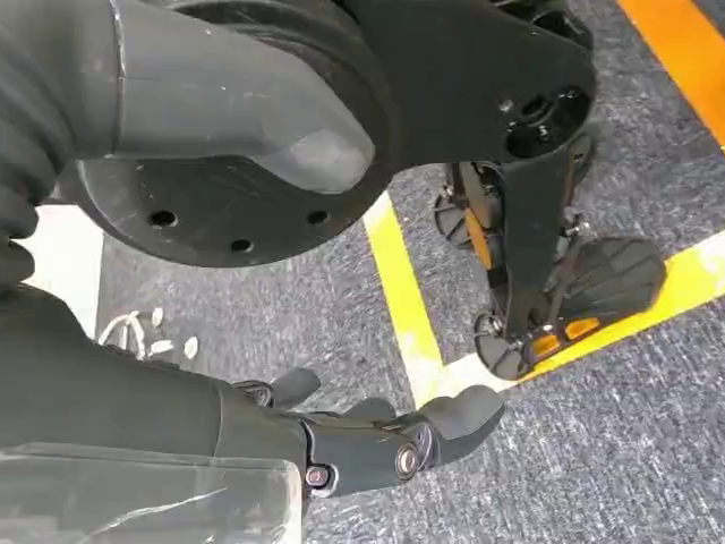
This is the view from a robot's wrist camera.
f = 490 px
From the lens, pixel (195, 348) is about 1.10 m away.
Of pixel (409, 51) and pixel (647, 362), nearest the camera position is pixel (409, 51).
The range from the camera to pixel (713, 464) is 0.46 m.
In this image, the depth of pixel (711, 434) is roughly 0.47 m.
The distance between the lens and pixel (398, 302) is 0.77 m.
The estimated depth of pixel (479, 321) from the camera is 0.65 m.
